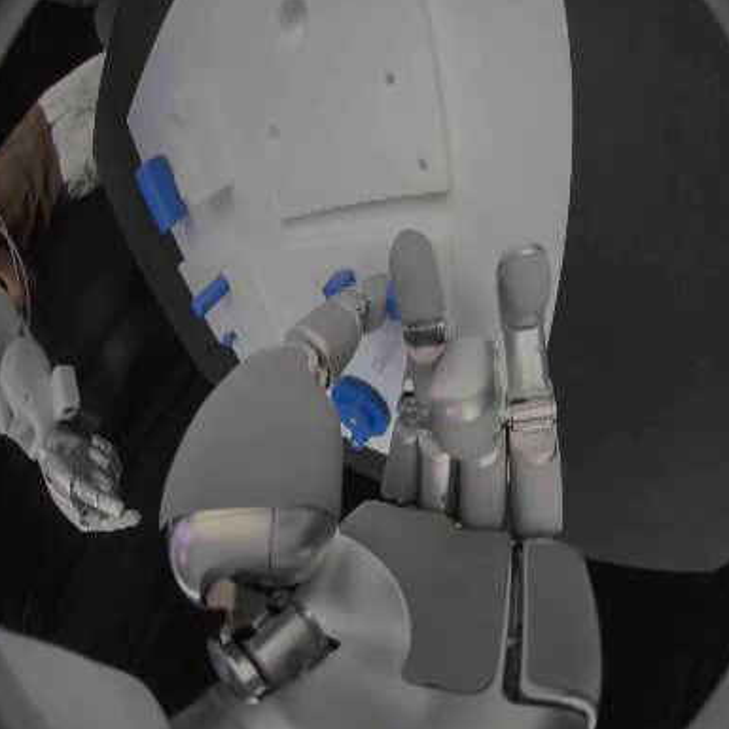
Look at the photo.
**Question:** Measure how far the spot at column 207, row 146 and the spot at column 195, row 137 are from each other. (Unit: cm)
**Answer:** Close to 1.0cm.

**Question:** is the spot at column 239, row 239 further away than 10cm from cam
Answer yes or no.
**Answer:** yes

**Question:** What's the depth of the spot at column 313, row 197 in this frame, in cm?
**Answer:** 12.6cm, roughly.

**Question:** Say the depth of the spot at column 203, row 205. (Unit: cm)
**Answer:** Roughly 19.9cm from the viewpoint.

